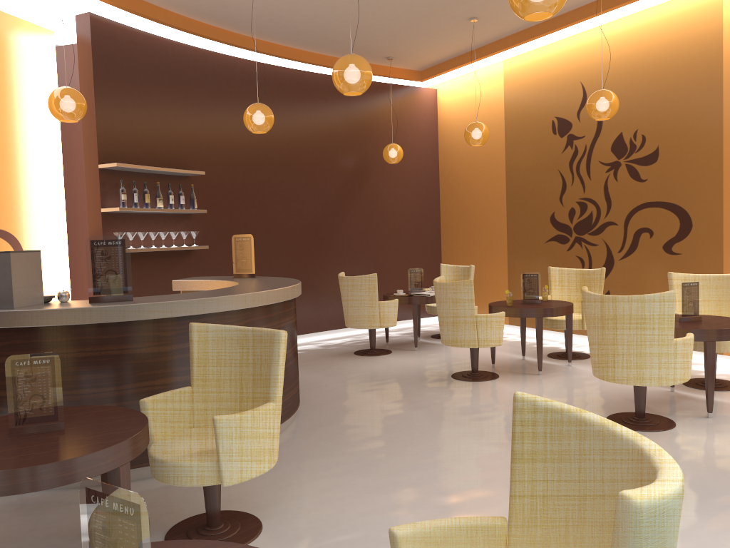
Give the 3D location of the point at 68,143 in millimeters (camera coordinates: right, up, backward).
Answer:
(-3500, 1534, -7452)

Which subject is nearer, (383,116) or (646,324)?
(646,324)

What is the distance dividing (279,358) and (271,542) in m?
0.89

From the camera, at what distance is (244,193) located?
821 cm

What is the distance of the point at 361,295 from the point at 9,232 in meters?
3.77

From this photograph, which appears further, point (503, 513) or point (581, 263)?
point (581, 263)

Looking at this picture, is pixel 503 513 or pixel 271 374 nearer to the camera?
pixel 271 374

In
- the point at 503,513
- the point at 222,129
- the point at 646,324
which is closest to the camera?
the point at 503,513

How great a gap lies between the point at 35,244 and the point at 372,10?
14.6 feet

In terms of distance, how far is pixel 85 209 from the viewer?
7.44 meters

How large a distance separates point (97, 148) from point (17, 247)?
4.19ft

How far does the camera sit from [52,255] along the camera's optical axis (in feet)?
22.4

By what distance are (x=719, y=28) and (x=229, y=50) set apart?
558 centimetres

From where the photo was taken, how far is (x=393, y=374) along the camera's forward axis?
664 centimetres

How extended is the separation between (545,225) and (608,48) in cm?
230

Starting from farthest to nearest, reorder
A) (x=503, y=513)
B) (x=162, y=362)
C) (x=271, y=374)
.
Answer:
(x=162, y=362) > (x=503, y=513) > (x=271, y=374)

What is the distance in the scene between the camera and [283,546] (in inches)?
118

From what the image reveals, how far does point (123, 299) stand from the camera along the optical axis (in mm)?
3983

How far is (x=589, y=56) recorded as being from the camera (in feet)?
25.4

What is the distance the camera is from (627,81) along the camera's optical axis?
730cm

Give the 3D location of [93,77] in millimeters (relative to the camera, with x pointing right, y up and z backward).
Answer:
(-2743, 1986, -6392)

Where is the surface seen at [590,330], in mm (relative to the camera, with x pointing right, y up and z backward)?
(1666, -413, -4667)

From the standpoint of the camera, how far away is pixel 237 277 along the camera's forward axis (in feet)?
19.8
